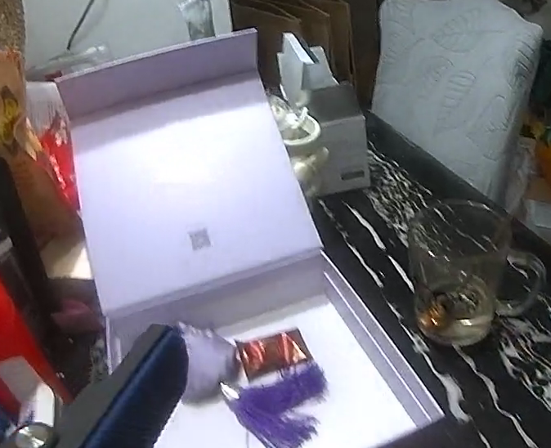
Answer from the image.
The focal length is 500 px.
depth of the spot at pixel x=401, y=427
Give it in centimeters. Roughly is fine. 36 cm.
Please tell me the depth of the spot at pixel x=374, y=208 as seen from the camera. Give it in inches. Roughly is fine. 25 in.
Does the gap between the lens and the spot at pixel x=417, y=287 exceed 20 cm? Yes.
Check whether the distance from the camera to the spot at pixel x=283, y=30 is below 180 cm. Yes.
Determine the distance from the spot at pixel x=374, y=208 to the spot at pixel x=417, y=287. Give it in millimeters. 244 mm.
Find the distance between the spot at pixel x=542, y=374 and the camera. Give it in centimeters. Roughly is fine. 37 cm.
